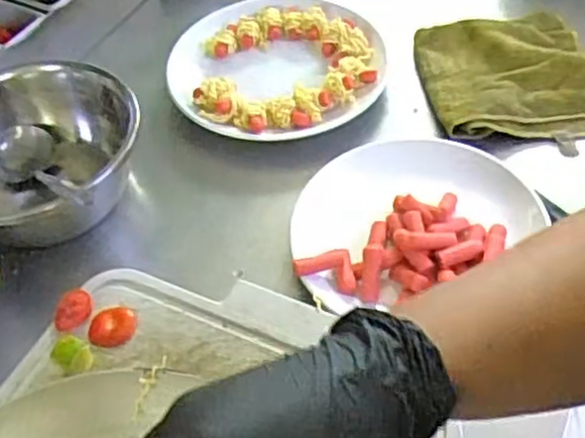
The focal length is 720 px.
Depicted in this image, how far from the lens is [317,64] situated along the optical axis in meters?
0.890

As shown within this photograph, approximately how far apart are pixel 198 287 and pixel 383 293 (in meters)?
0.173

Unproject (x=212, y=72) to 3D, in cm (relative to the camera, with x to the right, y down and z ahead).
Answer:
(-9.9, -18.3, 89.1)

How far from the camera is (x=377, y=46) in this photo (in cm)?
85.5

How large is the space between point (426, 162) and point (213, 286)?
9.74 inches

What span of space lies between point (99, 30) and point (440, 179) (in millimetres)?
517

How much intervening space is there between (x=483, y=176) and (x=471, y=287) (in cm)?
41.5

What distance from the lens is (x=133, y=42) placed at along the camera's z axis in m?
1.004

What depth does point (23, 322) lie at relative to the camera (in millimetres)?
680

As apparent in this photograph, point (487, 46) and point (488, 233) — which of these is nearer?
point (488, 233)

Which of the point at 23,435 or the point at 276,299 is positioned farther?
the point at 276,299

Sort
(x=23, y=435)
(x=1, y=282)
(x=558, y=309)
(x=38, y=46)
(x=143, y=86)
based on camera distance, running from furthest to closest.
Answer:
(x=143, y=86), (x=38, y=46), (x=1, y=282), (x=23, y=435), (x=558, y=309)

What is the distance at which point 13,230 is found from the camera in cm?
66.5

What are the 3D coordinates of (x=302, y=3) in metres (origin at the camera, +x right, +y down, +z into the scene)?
(0.014, -0.281, 0.921)

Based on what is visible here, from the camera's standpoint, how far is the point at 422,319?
327mm

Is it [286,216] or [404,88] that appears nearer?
[286,216]

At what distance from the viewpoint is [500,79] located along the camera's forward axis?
80.2cm

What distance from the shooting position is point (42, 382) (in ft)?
1.978

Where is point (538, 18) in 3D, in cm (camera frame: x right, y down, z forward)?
(29.7, -24.2, 84.7)

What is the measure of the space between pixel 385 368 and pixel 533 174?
1.768ft

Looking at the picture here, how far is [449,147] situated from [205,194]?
0.872ft

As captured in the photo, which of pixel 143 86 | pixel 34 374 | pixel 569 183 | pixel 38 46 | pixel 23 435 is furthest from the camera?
pixel 143 86

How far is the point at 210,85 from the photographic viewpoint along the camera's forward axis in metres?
0.819
